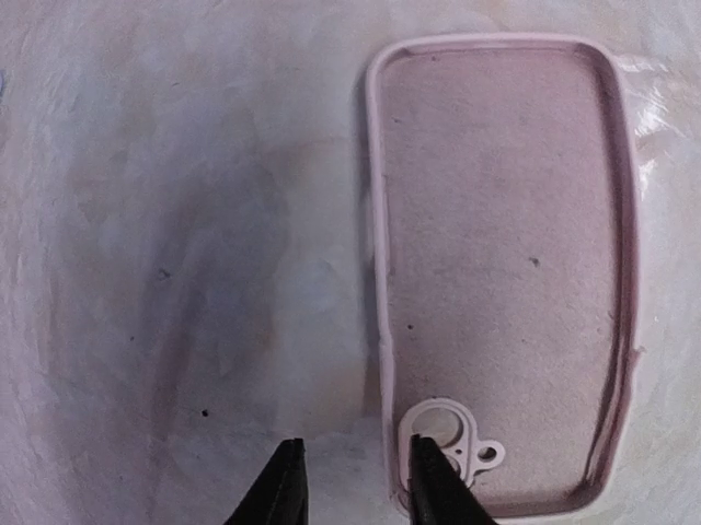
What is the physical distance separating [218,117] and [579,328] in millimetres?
138

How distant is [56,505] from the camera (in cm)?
19.2

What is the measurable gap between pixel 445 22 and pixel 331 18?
0.124 ft

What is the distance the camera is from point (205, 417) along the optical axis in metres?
0.138

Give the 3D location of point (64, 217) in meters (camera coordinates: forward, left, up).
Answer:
(0.151, 0.140, 0.023)

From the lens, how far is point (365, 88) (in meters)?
0.112

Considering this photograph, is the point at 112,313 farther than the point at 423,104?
Yes

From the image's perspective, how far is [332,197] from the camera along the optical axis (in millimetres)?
117

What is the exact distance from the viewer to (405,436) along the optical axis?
11.8 cm

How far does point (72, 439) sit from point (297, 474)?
0.582ft

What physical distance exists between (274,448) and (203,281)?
0.067 m

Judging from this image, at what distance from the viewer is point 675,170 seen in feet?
0.293

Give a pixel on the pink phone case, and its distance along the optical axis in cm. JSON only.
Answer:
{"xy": [504, 252], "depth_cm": 10.6}

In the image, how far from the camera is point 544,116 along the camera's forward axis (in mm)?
99

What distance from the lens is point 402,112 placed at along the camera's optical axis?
11.0 centimetres

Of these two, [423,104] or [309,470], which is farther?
[309,470]

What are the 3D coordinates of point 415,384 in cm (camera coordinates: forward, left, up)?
(11.6, -2.0, -3.8)

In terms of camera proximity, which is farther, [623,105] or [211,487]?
[211,487]
